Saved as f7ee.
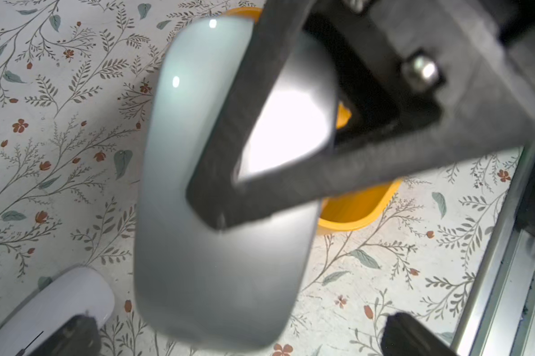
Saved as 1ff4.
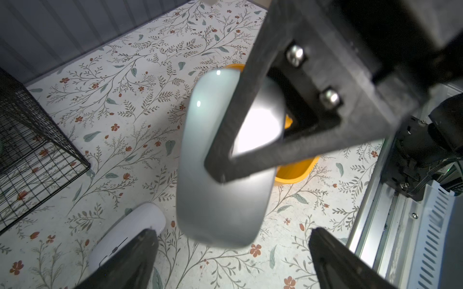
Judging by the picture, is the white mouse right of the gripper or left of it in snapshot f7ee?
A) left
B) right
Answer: A)
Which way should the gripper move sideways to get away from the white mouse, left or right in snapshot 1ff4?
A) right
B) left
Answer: A)
